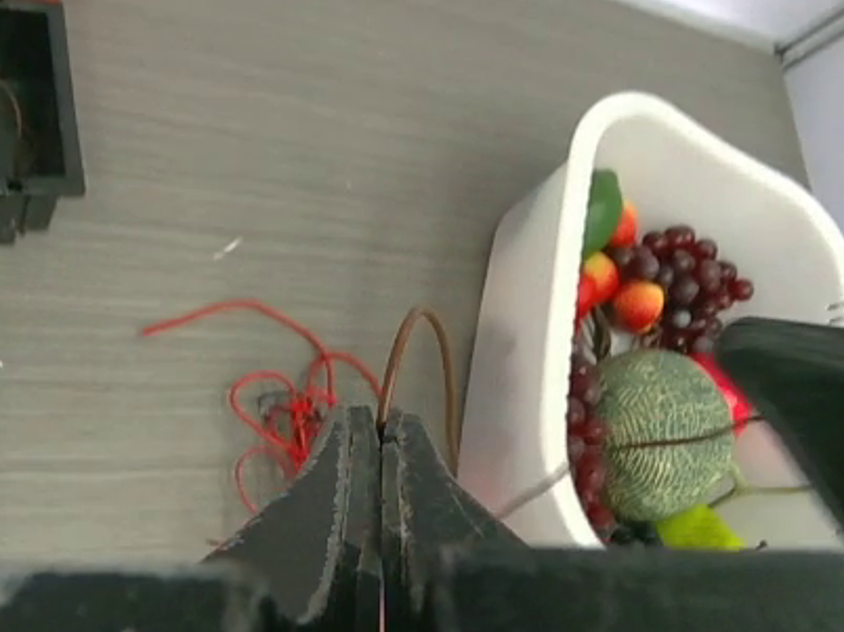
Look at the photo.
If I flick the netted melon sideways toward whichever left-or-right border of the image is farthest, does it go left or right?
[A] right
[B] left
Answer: B
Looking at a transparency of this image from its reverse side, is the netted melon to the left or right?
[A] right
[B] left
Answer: B
